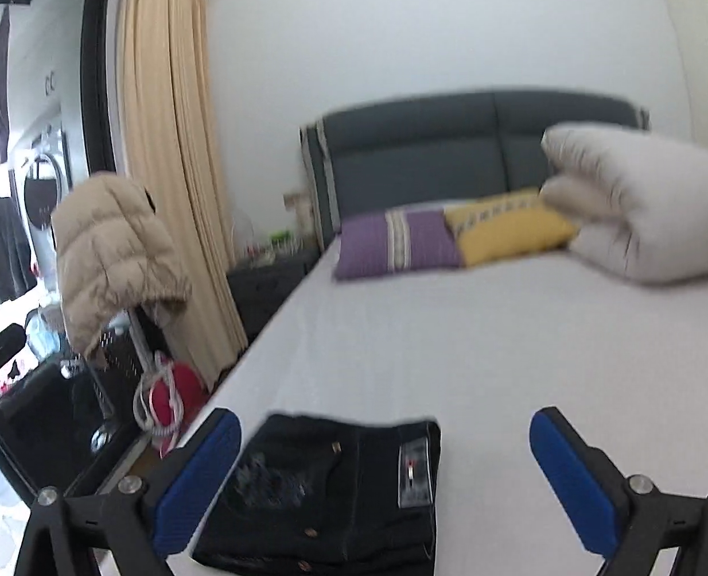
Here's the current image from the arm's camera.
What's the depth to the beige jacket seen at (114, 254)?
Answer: 986 mm.
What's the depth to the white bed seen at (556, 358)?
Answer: 505 mm.
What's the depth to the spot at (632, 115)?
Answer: 1330 mm.
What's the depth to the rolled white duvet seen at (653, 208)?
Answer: 597 mm.
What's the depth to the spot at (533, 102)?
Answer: 1456 mm.
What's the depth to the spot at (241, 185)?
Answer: 1974 mm.
